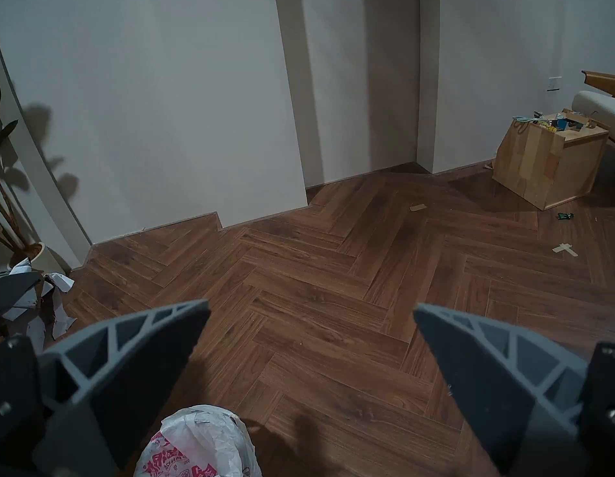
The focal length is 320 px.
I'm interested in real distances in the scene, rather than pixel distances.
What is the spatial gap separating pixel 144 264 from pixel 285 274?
0.747 meters

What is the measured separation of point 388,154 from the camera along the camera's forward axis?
1.939m

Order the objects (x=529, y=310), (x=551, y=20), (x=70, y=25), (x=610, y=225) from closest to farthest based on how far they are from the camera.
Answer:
(x=529, y=310) < (x=70, y=25) < (x=610, y=225) < (x=551, y=20)

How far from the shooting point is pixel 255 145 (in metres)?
1.498

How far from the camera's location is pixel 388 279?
4.084ft

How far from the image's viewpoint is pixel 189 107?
1.319 metres

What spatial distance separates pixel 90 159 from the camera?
58.89 inches

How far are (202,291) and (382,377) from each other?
803 millimetres

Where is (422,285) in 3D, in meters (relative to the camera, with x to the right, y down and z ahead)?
(0.444, 0.183, 1.200)

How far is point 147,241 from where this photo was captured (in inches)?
67.01

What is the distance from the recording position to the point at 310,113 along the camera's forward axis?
1.663m

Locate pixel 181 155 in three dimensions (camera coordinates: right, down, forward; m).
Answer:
(-0.669, -0.432, 1.610)

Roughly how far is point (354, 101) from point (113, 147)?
1.299m

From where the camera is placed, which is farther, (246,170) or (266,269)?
(246,170)

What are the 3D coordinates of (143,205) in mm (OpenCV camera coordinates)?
(-921, -179, 1713)

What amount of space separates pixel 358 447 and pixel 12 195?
5.879 feet

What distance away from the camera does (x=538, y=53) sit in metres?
1.581

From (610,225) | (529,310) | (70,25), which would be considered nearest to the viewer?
(529,310)

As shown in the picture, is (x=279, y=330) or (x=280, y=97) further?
(x=280, y=97)

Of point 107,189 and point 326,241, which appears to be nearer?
point 326,241

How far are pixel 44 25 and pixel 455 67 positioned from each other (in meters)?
2.009

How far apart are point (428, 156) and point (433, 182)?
0.634 feet

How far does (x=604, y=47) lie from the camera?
1.900 metres
